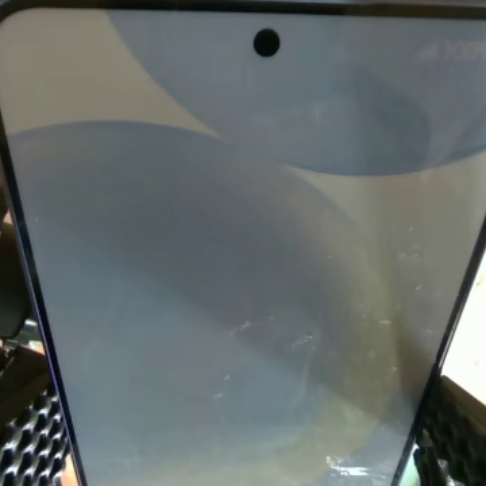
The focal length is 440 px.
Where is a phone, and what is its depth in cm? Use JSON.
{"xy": [258, 149], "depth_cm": 6.4}
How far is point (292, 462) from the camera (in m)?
0.095
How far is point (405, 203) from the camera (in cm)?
6.8
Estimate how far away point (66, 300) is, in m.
0.076
